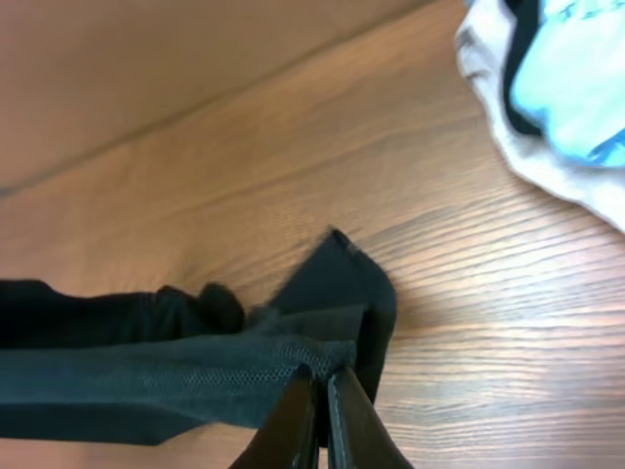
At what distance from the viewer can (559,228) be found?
0.382 metres

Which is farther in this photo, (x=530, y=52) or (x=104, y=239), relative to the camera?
(x=104, y=239)

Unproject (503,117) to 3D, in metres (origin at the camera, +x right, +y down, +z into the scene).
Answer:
(0.176, -0.108, 0.384)

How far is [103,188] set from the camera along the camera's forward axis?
2.480 ft

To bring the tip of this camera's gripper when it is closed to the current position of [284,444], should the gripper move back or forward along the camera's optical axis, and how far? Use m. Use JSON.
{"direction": "back", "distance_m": 0.035}

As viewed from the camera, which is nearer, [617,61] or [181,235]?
[617,61]

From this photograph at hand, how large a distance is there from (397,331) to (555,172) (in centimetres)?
21.2

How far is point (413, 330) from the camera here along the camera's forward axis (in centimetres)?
43.1

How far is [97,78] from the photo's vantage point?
1.863ft

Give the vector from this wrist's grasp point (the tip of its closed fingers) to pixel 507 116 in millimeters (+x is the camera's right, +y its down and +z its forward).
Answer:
(163, -134, 258)

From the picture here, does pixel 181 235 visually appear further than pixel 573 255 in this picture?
Yes

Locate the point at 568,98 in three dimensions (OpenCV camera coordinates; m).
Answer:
(0.173, -0.092, 0.279)

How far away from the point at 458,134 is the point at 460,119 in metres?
0.018

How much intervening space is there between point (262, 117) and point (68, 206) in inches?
17.75

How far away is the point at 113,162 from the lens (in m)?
0.756

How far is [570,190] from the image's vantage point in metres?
0.339

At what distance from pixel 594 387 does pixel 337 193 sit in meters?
0.317

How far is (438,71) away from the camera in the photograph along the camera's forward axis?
476 mm

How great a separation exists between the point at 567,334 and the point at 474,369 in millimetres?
86

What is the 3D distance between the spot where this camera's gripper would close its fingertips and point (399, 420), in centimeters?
36.7

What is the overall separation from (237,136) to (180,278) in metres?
0.221

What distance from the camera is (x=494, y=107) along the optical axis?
39.9cm

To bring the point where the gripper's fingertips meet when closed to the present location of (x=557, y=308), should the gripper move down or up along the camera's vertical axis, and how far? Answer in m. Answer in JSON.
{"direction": "down", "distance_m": 0.031}

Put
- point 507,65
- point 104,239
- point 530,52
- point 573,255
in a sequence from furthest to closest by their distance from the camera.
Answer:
point 104,239 > point 573,255 > point 507,65 > point 530,52

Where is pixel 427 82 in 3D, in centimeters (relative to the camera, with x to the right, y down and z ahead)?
(13.2, -17.4, 48.0)

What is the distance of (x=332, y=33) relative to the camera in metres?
0.536

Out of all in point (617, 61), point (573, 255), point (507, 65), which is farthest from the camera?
point (573, 255)
